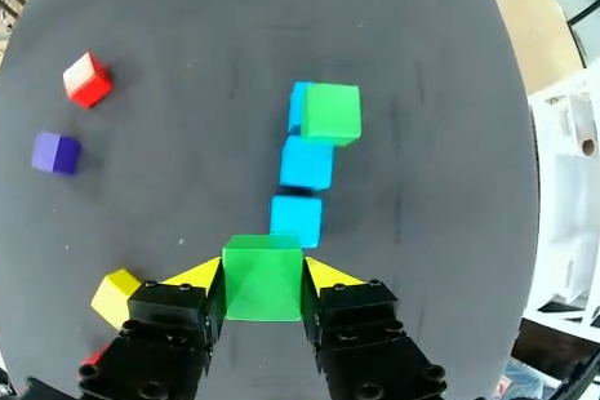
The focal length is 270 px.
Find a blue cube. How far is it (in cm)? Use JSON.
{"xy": [306, 168], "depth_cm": 16.8}
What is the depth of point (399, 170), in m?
0.200
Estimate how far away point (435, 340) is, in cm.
18.0
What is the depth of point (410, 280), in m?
0.188
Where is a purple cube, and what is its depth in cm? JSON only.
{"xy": [56, 152], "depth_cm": 16.3}
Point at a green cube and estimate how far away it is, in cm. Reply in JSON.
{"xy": [332, 107], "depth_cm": 14.4}
